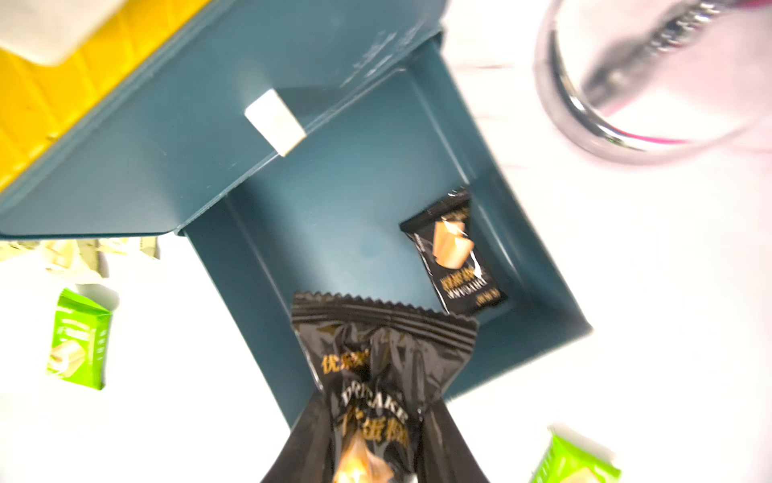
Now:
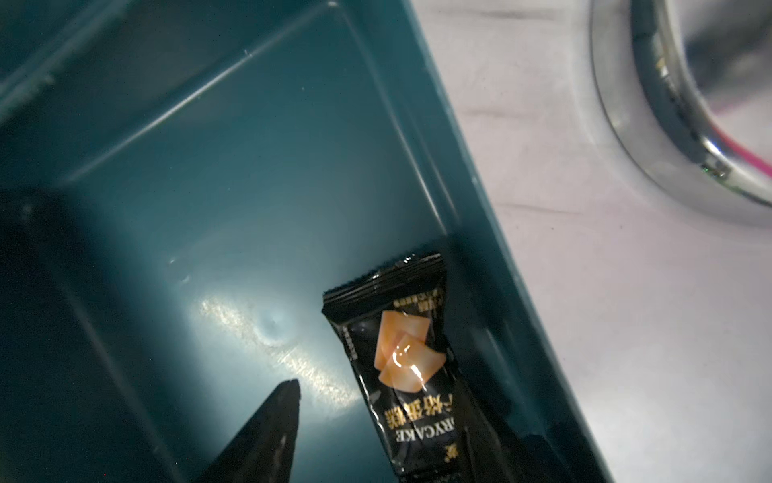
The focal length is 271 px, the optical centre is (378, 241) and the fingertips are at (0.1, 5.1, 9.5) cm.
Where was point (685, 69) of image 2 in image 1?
[578, 91]
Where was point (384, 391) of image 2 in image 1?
[440, 269]
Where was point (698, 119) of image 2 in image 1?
[593, 116]
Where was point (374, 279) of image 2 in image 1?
[428, 210]
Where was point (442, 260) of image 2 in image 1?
[467, 193]
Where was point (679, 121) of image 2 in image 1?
[583, 116]
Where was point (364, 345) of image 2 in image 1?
[426, 242]
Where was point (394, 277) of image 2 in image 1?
[439, 207]
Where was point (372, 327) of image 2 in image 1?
[430, 232]
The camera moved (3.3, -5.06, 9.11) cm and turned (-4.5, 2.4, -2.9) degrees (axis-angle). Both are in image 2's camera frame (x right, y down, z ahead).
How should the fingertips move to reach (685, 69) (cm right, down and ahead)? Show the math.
Match in image 1: (578, 91)
Lens distortion: small
Without the rotation = (578, 91) rotated by (4.5, -2.4, 2.9) degrees = (577, 78)
Parallax in x = 577 − 685 = -108 px
Pixels from centre = 577 − 378 = 199 px
Depth = (focal length × move right − pixels from centre × move ahead) / parallax = (271 × 3.3 − 199 × 9.11) / (-108) = (894.3 − 1812.89) / (-108) = -918.59 / (-108) = 8.5 cm
Right of the camera ≈ 9.6 cm
Down from the camera ≈ -5.0 cm
From the fingertips = (right, down, depth) − fingertips = (9.6, -5.0, 8.5) − (0.1, 5.1, 9.5) = (9.5, -10.1, -1.0) cm
Between the fingers? no
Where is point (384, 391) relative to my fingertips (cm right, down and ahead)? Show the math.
Match in image 1: (440, 269)
Lens distortion: small
Without the rotation = (440, 269) rotated by (4.5, -2.4, 2.9) degrees = (427, 250)
Parallax in y = 250 − 391 = -141 px
Pixels from centre = 250 − 241 = 9 px
Depth = (focal length × move down − pixels from centre × move ahead) / parallax = (271 × (-5.06) − 9 × 9.11) / (-141) = (-1371.26 − 81.99) / (-141) = -1453.25 / (-141) = 10.3 cm
Right of the camera ≈ 0.2 cm
Down from the camera ≈ 5.3 cm
From the fingertips = (right, down, depth) − fingertips = (0.2, 5.3, 10.3) − (0.1, 5.1, 9.5) = (0.1, 0.2, 0.8) cm
Between the fingers? maybe
